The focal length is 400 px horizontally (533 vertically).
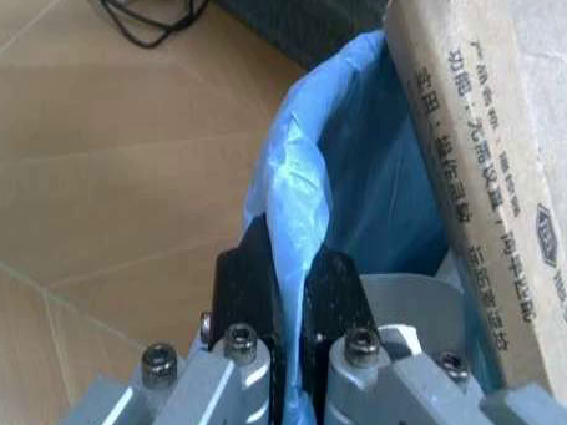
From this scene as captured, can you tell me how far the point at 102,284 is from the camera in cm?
43.1

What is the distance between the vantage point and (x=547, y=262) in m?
0.11

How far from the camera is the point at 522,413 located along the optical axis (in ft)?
0.25

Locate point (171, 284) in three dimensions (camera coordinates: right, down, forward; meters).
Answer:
(-0.136, 0.066, 0.472)

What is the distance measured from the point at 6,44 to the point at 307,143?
23.14 inches

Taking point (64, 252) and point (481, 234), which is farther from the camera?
point (64, 252)

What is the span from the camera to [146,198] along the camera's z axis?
51.5cm

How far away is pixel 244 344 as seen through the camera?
89 mm

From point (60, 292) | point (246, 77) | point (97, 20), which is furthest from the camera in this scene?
point (246, 77)

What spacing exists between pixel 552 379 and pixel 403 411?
0.04 metres

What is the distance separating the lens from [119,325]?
1.370ft

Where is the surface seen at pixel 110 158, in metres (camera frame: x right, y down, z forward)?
(-0.232, -0.054, 0.518)

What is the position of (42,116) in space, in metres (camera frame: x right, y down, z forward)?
(-0.314, -0.094, 0.500)

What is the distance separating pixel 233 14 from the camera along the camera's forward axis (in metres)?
0.83

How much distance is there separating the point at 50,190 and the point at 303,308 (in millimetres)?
452

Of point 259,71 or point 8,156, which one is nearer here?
point 8,156

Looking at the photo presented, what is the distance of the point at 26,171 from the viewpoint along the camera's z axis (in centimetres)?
45.1

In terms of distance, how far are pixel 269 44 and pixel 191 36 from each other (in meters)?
0.18

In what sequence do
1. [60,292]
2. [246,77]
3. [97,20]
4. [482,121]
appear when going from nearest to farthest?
[482,121] < [60,292] < [97,20] < [246,77]

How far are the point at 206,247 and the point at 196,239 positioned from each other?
0.049 ft

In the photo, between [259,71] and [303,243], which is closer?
[303,243]

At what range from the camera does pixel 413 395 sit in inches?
2.96
